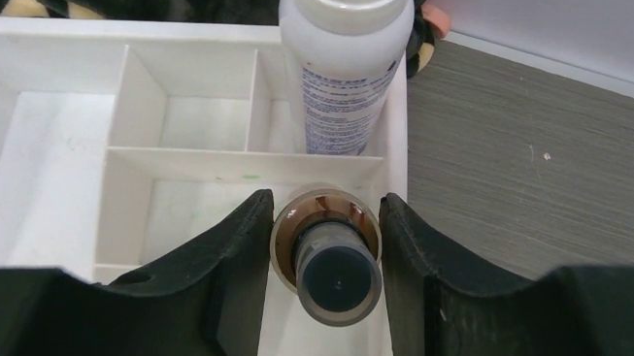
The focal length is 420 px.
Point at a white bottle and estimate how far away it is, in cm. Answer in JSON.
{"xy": [348, 6], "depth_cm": 10.8}
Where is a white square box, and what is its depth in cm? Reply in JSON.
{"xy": [145, 174], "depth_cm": 22.1}
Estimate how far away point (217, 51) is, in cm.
20.4
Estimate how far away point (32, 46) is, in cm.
20.4
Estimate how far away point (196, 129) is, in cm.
24.5
